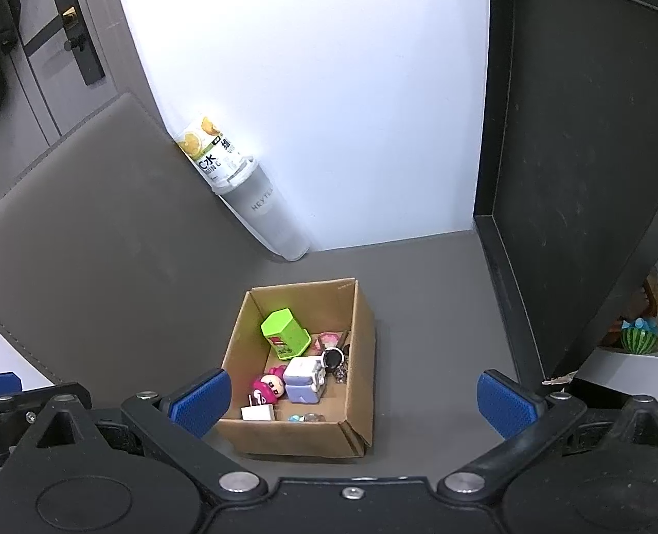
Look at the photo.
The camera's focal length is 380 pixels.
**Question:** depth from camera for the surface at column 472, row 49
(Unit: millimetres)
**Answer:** About 414mm.

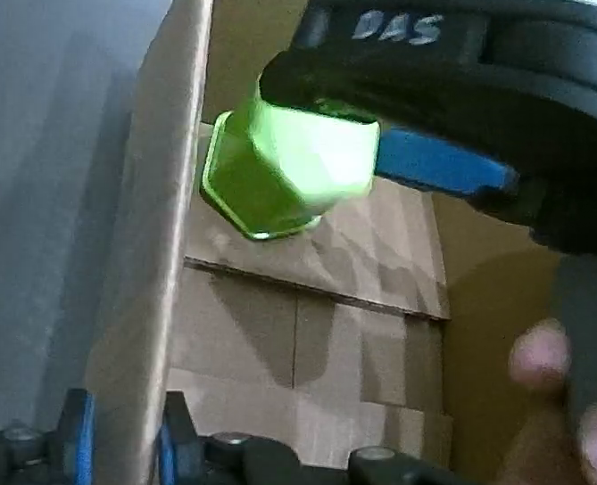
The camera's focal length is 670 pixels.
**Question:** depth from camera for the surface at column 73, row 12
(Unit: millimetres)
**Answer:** About 253mm.

